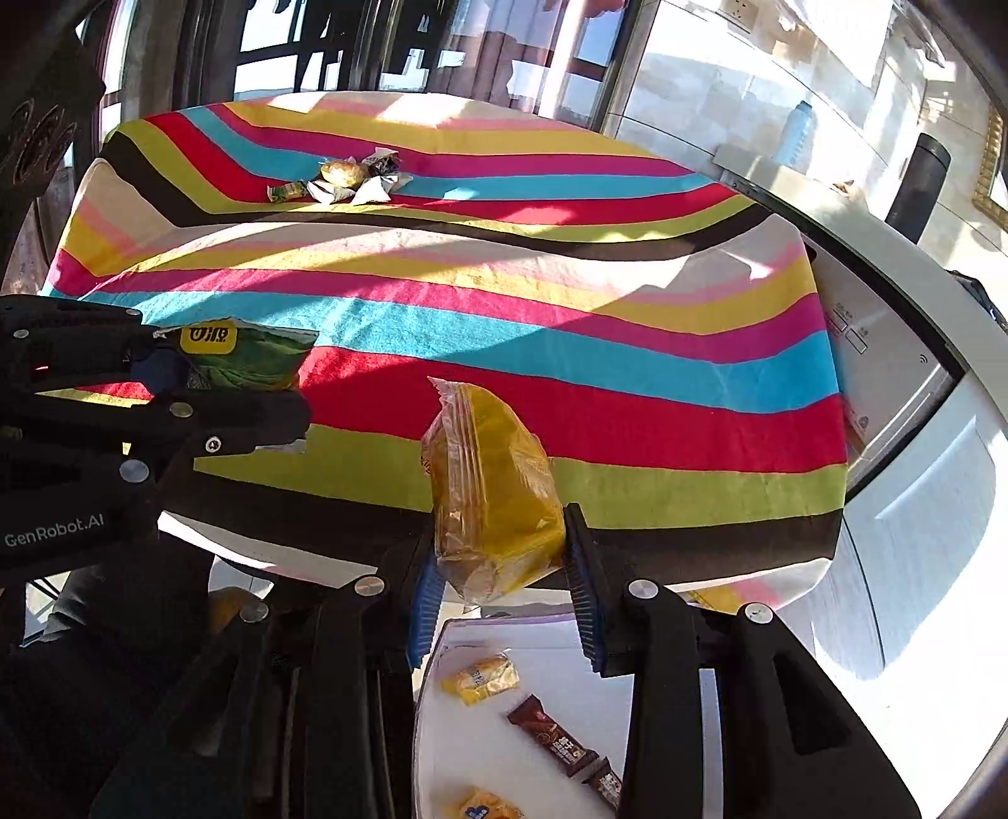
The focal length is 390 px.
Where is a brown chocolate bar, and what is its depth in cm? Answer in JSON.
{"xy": [554, 740], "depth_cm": 25.9}
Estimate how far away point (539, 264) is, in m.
0.39
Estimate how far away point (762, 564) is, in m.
0.21
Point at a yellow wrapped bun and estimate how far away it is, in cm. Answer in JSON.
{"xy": [491, 491], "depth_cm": 11.3}
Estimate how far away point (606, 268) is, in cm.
41.7
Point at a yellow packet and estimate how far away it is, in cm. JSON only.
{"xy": [482, 678], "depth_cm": 28.0}
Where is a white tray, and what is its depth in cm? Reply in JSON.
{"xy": [479, 750], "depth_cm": 24.9}
